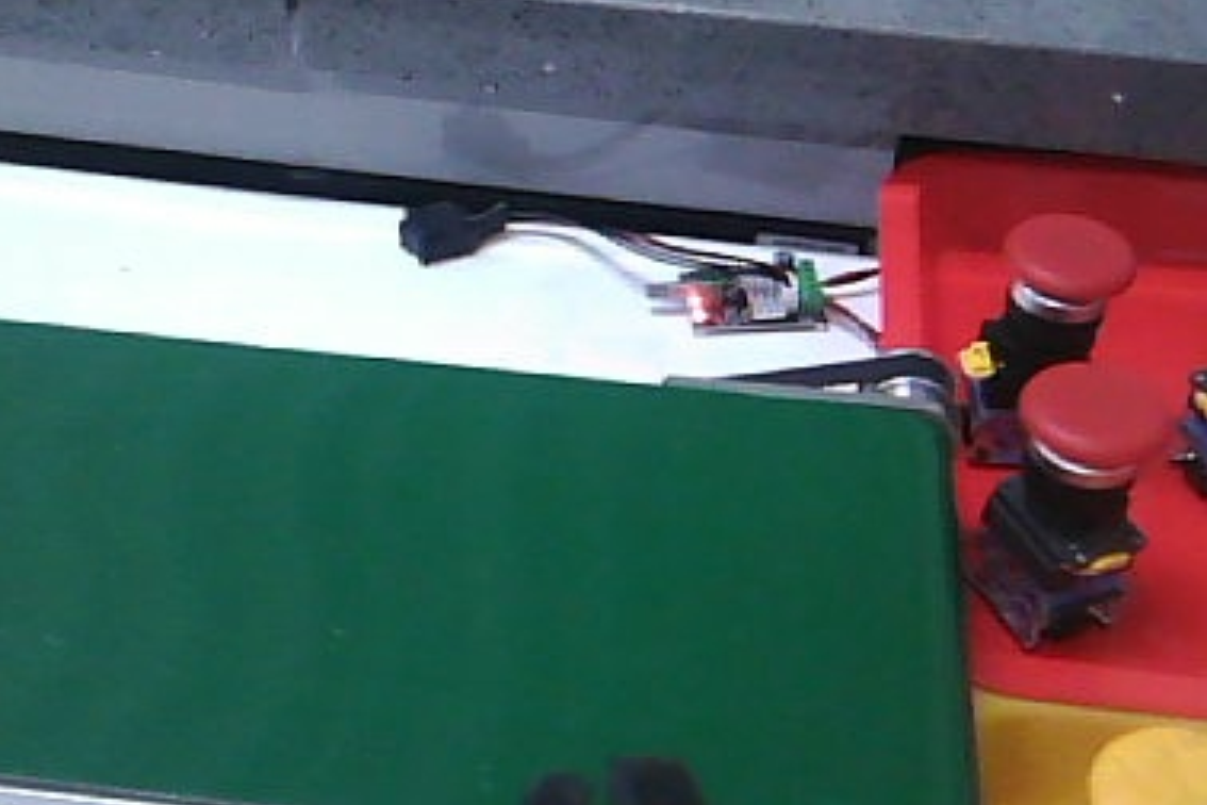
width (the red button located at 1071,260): 0.04 m
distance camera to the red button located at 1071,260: 0.45 m
